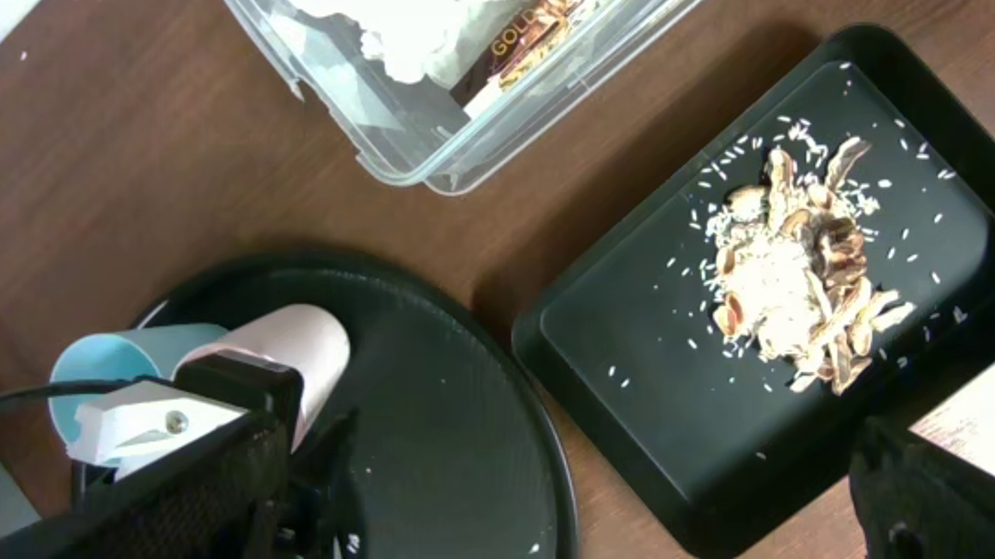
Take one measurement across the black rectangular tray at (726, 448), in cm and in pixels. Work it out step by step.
True span ≈ 27.7 cm
Opposite edges: (614, 466), (989, 137)
Span in the image = sqrt((989 - 614)^2 + (466 - 137)^2) = 499 px
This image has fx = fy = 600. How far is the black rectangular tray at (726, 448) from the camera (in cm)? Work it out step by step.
Depth = focal length * true span / span in the image = 600 * 27.7 / 499 = 33.3 cm
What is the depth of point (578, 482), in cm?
38.5
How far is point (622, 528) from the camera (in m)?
0.381
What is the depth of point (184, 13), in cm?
41.7
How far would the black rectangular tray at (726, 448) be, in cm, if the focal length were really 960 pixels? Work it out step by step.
Depth = focal length * true span / span in the image = 960 * 27.7 / 499 = 53.3 cm
